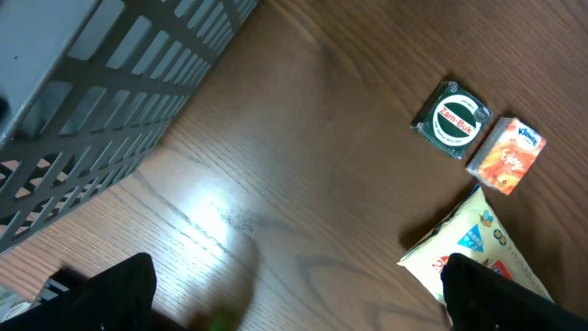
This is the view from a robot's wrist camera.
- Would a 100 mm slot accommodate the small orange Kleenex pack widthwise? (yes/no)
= yes
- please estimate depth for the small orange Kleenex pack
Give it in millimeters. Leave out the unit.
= 329
